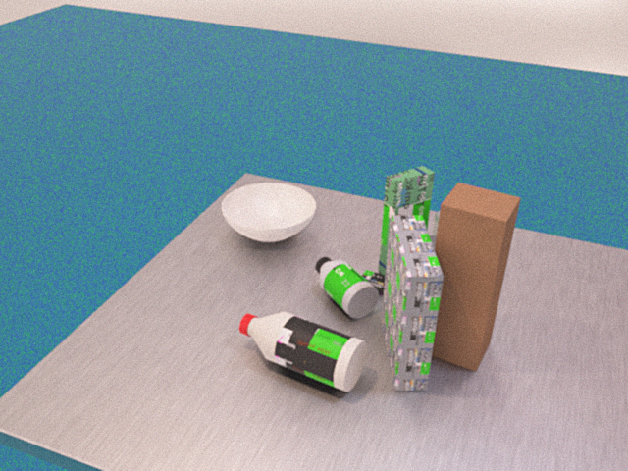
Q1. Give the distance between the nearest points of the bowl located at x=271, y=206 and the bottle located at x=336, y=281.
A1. Roughly 92 mm.

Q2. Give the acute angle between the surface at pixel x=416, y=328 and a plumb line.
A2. Roughly 0°.

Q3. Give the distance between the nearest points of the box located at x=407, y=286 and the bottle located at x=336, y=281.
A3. Roughly 24 mm.

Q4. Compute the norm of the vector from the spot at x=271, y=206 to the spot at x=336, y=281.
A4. Roughly 301 mm.

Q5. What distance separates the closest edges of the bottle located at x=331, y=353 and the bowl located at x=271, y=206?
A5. Roughly 209 mm.

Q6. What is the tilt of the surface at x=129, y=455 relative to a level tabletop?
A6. Roughly 0°.

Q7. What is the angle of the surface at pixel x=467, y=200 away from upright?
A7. Roughly 90°.

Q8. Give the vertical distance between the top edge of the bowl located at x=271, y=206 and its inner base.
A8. Roughly 50 mm.

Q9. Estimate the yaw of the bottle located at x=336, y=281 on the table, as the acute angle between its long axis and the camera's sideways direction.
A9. Roughly 59°.

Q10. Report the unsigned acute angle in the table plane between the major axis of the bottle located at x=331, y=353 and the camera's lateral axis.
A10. Roughly 29°.

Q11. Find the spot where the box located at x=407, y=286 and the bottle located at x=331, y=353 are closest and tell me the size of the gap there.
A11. Roughly 34 mm.

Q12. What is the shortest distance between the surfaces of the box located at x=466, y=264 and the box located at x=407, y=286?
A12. Roughly 6 mm.

